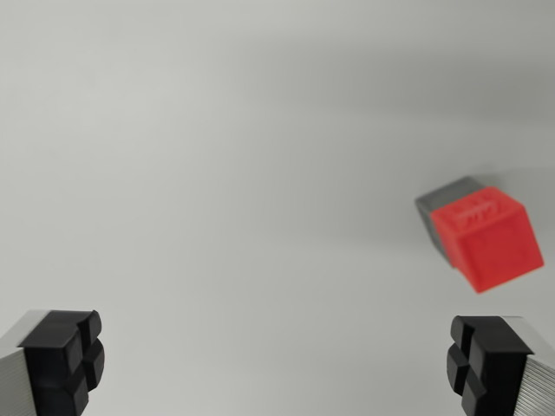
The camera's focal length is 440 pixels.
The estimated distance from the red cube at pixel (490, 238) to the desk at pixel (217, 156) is 24 centimetres.
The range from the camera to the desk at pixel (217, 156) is 41 centimetres.
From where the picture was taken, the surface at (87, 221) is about 43 centimetres away.
